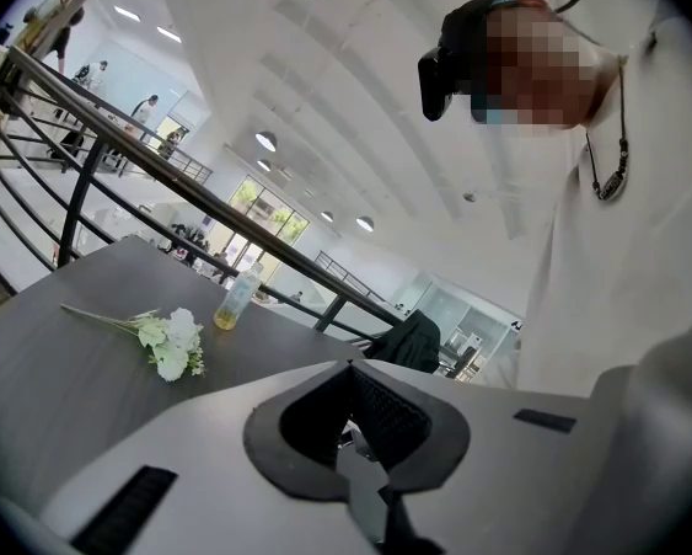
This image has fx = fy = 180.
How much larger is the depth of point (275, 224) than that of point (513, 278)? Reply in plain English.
It's 384 cm farther away.
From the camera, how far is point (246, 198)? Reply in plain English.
Looks like 600 cm.
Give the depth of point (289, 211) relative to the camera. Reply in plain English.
669 cm.
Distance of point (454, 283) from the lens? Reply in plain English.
About 371 cm.
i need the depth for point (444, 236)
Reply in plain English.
Looks like 443 cm.
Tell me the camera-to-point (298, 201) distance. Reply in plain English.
Estimated at 671 cm.
